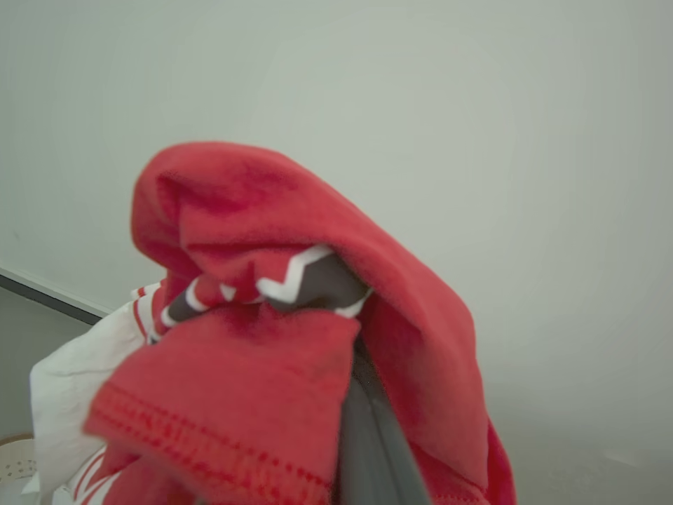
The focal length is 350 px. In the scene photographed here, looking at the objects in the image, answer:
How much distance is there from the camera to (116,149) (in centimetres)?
71.8

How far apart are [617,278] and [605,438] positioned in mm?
326

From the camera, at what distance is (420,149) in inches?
22.48

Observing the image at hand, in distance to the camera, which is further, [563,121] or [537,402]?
[537,402]

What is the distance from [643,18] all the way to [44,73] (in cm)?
107.0

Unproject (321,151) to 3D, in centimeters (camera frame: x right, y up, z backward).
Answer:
(-2.7, 17.6, -61.2)

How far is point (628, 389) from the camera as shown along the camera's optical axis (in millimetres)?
580

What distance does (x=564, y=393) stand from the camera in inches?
24.10

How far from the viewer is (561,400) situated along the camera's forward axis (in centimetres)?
61.7

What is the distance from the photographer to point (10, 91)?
74.6cm

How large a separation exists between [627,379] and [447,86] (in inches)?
22.90

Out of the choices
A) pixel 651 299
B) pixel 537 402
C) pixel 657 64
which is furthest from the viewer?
pixel 537 402

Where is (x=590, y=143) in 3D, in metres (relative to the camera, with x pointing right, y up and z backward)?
(0.369, 0.158, -0.509)

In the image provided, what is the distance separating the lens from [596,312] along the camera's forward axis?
56.2 centimetres

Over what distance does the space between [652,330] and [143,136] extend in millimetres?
990

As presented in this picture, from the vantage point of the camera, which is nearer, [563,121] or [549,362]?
[563,121]

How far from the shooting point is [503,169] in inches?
21.54

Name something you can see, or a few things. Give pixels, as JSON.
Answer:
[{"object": "cloth", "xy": [267, 210]}]
